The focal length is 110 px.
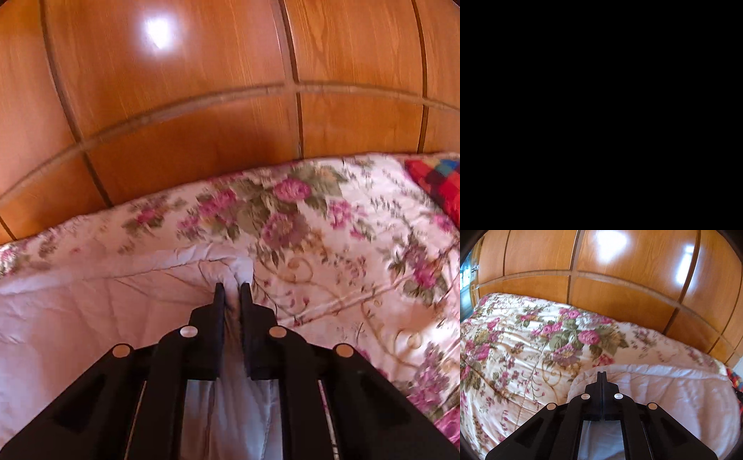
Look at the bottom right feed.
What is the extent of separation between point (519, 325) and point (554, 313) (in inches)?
4.46

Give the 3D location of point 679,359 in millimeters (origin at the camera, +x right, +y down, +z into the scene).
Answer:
(240, 32, 272)

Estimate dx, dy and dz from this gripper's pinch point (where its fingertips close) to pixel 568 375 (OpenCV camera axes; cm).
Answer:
(-5.9, 1.2, 5.4)

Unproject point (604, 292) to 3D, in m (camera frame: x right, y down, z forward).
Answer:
(0.011, -0.187, 0.330)

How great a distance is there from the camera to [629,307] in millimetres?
352

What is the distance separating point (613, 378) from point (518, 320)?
0.311 metres

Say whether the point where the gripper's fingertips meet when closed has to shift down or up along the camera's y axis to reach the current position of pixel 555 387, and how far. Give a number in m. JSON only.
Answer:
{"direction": "down", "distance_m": 0.029}

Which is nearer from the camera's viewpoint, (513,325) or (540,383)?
(540,383)

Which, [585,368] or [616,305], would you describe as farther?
[616,305]

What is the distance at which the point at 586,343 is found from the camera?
24.8 centimetres

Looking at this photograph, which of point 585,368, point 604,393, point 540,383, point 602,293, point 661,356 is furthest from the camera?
point 602,293

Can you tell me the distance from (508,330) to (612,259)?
37.4 centimetres

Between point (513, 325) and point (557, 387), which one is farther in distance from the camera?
point (513, 325)

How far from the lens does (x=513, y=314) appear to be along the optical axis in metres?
0.262

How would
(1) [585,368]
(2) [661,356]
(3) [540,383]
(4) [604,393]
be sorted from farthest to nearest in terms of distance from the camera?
(2) [661,356], (1) [585,368], (3) [540,383], (4) [604,393]

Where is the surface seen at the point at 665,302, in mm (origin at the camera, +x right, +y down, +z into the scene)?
(228, -163, 313)

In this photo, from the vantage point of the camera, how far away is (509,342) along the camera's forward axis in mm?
198

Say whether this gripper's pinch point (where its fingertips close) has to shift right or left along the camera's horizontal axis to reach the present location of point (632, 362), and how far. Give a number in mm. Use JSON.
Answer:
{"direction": "right", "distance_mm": 70}

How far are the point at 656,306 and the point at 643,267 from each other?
14.4cm

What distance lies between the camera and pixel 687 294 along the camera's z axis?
10.53 inches

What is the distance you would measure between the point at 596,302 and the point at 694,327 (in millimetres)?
423

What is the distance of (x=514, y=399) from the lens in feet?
0.402

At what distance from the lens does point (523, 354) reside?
190mm

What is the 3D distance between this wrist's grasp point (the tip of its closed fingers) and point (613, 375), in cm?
4.4

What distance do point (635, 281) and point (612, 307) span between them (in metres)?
0.124

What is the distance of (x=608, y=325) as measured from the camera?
30.3cm

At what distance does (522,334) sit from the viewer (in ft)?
0.743
